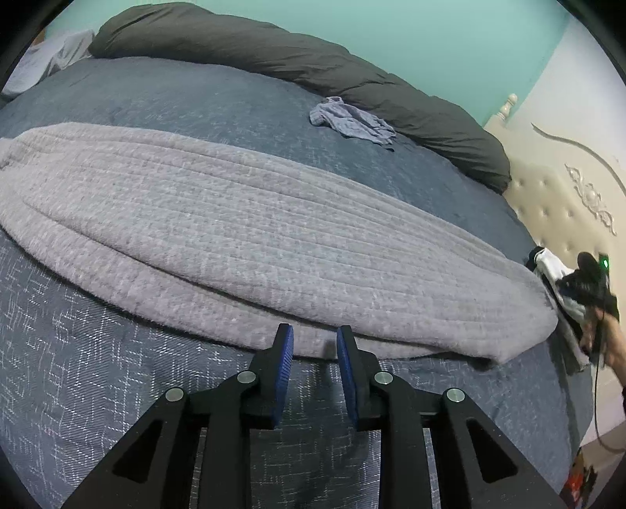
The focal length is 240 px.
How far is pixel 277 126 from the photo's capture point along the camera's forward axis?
33.1 centimetres

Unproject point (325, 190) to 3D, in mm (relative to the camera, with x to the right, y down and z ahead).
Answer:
(11, -73, 219)

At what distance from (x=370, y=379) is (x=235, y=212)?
0.135m

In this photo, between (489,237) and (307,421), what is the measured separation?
0.605 m

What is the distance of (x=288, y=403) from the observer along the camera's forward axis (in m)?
0.129

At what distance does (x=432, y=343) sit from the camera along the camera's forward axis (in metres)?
0.166

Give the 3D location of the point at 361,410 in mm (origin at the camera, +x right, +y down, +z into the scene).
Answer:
(15, 46, 67)

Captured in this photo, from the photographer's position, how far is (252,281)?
13.1 centimetres

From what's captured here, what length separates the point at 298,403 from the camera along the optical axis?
131mm

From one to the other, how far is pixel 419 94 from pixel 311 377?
99.9 centimetres

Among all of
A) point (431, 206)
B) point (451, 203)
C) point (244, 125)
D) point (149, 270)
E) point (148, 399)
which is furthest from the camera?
point (451, 203)

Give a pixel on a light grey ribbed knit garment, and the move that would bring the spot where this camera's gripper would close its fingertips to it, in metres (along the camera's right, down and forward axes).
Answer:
(250, 234), offset (-0.041, -0.057, 0.022)

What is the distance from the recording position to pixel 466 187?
68.3 cm

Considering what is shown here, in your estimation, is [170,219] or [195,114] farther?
[195,114]

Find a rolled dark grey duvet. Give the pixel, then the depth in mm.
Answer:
(297, 67), 515 mm

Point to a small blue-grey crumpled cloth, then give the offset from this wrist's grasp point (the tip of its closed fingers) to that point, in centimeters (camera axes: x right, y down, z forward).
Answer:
(351,121), offset (9.1, -39.3, 37.7)

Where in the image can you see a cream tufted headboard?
[563, 203]

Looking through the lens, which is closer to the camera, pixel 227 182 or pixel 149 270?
pixel 149 270

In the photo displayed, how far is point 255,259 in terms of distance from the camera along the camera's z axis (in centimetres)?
14.2

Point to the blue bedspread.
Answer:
[98,371]

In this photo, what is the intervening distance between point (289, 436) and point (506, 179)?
48.16 inches

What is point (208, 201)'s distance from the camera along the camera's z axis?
155mm
